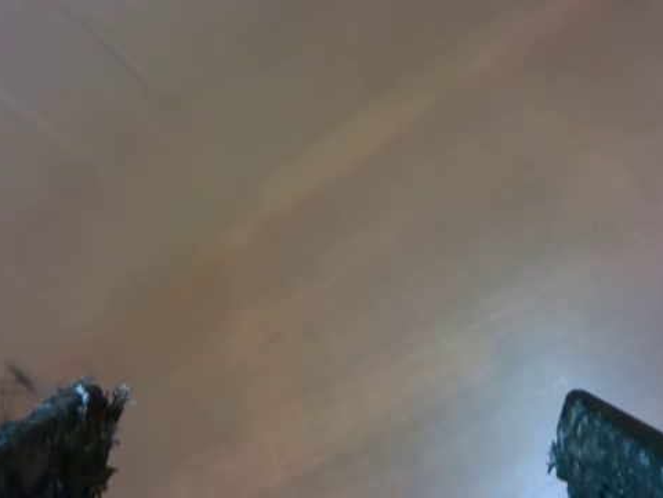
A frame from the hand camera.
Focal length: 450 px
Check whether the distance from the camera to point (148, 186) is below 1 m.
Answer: yes
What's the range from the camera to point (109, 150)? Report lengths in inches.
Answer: 25.3 in
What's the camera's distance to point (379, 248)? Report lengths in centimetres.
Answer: 53.5 cm
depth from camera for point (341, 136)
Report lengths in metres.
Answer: 0.667 m
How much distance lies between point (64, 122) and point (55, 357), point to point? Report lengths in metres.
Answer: 0.445 m
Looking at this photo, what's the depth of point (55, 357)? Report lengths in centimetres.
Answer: 81.4 cm
